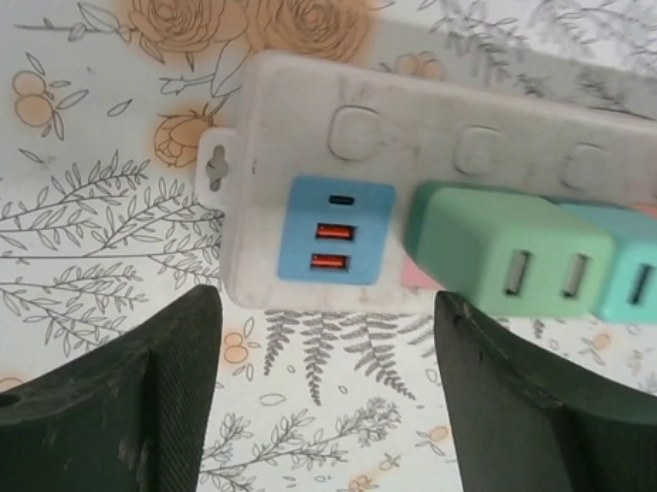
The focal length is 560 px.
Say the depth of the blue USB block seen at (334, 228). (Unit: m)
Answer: It's about 0.174 meters away.
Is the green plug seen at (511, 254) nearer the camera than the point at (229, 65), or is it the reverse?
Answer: The green plug seen at (511, 254), it seems.
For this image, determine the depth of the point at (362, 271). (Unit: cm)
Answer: 18.0 centimeters, roughly.
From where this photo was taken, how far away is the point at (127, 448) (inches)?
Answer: Roughly 3.3 inches from the viewpoint.
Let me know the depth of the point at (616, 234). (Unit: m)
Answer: The point at (616, 234) sits about 0.152 meters away.
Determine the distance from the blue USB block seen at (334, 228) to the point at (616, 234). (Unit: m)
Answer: It comes to 0.080 meters.
